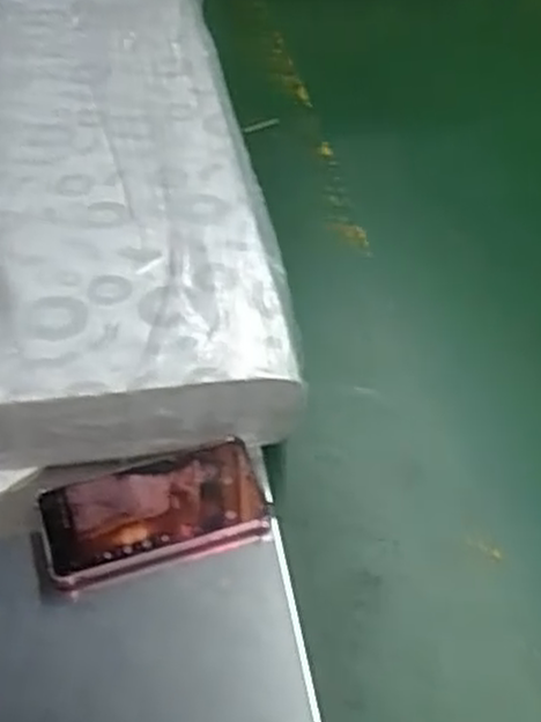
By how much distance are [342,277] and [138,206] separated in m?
0.23

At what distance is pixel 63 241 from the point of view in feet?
2.35

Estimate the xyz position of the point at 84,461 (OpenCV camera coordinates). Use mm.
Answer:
(-142, 76, 662)

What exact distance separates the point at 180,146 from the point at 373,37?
0.71 meters

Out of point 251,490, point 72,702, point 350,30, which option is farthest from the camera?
point 350,30

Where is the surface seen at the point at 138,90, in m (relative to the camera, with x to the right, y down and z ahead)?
(-0.139, -0.283, 0.897)

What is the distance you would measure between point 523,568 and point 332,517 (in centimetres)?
14.6

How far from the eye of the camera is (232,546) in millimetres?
640

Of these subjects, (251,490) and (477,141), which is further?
(477,141)

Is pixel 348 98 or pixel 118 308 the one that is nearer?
pixel 118 308

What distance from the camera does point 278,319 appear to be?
69.3 cm

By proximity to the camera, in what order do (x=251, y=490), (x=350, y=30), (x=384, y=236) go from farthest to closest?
(x=350, y=30) > (x=384, y=236) > (x=251, y=490)

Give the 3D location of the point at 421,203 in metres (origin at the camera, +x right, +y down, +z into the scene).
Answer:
(0.160, -0.169, 0.935)

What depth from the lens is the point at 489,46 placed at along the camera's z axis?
1396 millimetres

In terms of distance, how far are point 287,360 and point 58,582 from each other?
0.757 ft

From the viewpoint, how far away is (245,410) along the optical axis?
657 millimetres

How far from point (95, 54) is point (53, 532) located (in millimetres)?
551

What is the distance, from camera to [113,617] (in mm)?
598

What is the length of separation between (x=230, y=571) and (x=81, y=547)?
0.351 ft

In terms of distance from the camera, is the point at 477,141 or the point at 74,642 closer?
the point at 74,642

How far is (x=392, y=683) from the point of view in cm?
62.1

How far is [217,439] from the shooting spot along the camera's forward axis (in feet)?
2.21

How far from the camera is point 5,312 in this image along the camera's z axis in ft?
2.19
